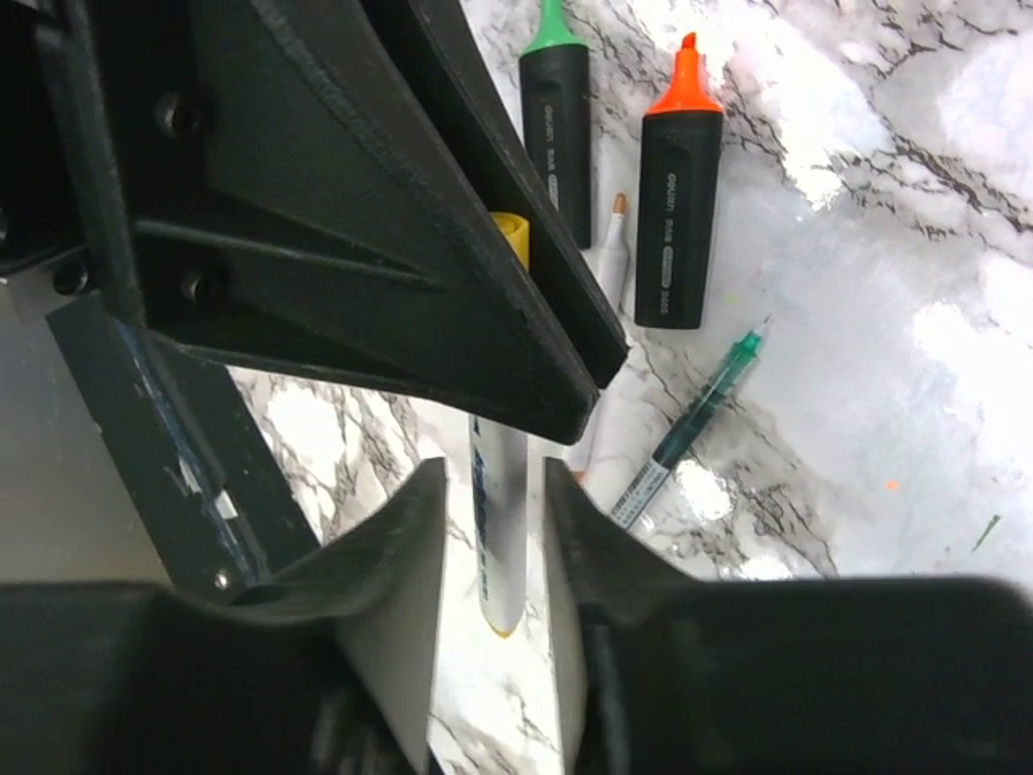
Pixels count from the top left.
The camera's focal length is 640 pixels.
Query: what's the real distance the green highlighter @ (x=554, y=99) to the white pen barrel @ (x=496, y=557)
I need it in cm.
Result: 17.1 cm
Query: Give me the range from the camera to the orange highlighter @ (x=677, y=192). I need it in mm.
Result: 214 mm
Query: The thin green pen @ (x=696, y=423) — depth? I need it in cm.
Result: 22.6 cm
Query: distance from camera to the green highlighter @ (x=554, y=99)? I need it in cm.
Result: 23.0 cm
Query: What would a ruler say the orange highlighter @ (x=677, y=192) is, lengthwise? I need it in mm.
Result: 98 mm
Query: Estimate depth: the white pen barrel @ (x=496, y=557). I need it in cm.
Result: 13.5 cm
